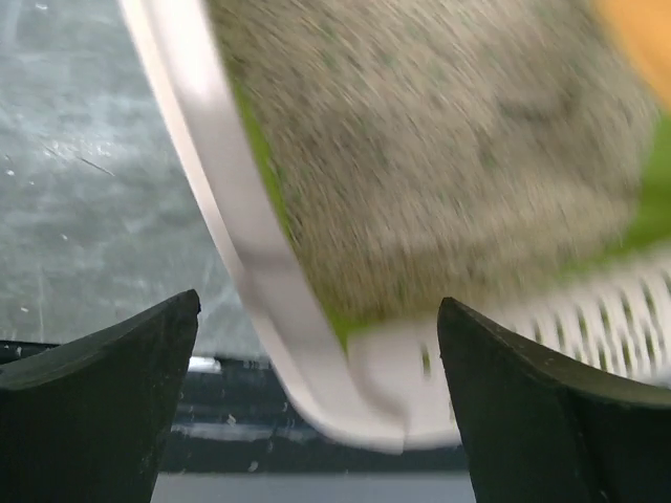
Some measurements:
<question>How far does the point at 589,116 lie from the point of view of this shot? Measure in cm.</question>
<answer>23.7 cm</answer>
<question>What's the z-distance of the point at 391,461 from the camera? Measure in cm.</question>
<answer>36.0 cm</answer>
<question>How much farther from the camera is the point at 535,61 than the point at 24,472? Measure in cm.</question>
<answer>15.3 cm</answer>
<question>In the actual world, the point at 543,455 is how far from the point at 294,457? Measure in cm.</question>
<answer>31.1 cm</answer>
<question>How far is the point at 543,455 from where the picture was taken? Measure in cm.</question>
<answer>7.3 cm</answer>
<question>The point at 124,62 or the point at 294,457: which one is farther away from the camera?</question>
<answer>The point at 294,457</answer>
